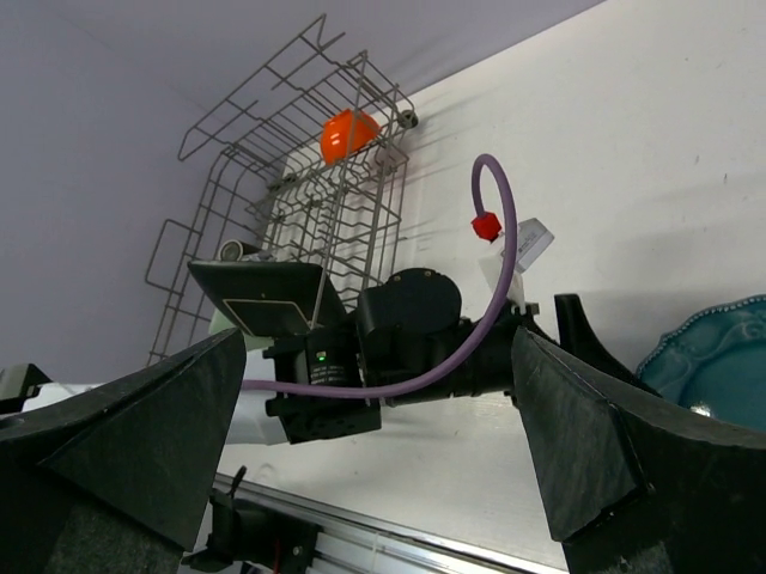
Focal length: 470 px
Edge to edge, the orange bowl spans 9.6cm.
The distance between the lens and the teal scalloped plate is 39.6cm.
